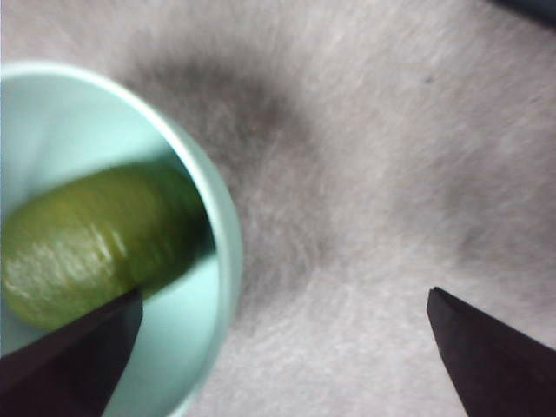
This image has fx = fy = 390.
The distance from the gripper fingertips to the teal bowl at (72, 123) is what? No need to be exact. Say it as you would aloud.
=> four inches
